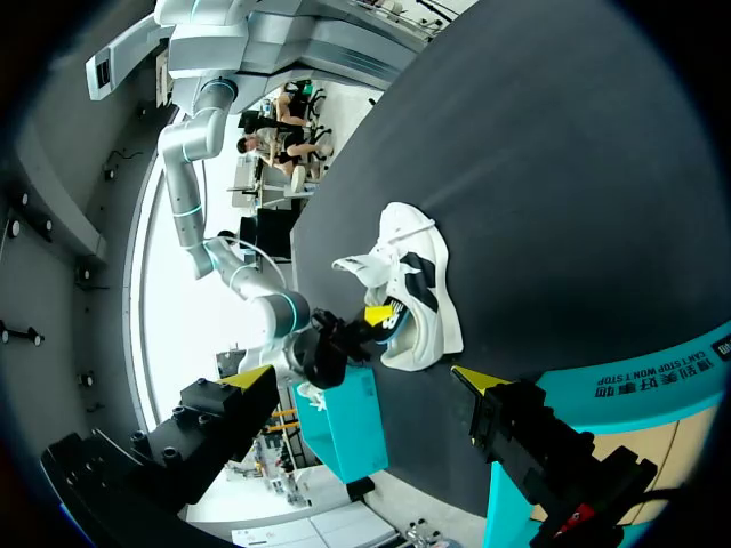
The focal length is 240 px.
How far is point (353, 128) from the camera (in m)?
2.18
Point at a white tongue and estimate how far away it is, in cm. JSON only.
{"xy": [369, 268], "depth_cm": 32.5}
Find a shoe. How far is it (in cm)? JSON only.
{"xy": [402, 273], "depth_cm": 35.3}
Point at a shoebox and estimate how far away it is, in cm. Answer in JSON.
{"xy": [344, 433], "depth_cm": 48.7}
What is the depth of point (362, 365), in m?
0.62
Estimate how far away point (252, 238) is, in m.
1.97
